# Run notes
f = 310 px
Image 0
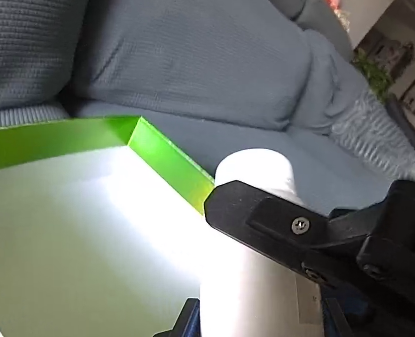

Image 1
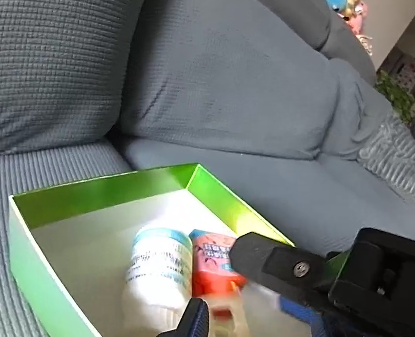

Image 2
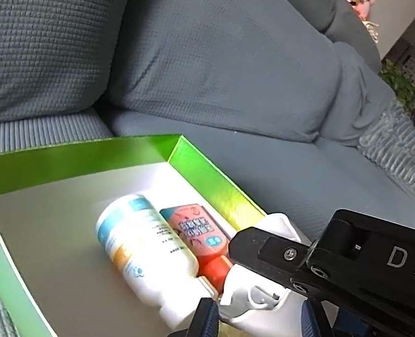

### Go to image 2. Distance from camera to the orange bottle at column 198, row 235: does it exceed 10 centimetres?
Yes

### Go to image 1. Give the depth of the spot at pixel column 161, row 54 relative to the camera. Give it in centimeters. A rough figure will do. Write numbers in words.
Forty-six centimetres

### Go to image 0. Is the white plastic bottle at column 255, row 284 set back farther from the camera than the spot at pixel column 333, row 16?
No

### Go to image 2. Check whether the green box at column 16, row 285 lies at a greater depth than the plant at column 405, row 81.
No

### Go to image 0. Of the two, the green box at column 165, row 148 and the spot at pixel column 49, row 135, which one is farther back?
The green box at column 165, row 148

